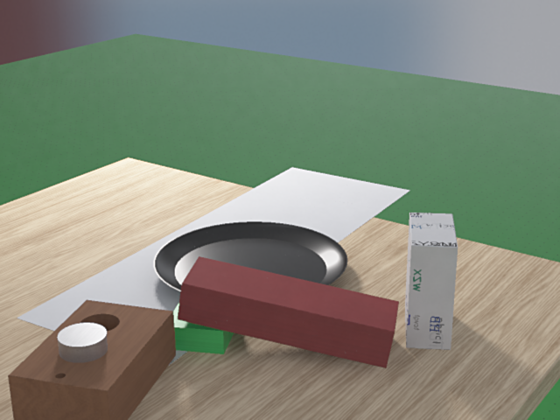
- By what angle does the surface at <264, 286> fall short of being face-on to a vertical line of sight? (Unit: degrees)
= 9
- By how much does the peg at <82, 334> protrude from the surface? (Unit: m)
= 0.017
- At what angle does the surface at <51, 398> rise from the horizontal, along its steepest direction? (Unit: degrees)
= 90
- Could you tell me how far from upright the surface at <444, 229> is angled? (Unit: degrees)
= 90
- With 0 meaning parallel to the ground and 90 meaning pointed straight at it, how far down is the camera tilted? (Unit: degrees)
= 22
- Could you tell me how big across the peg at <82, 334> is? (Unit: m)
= 0.044
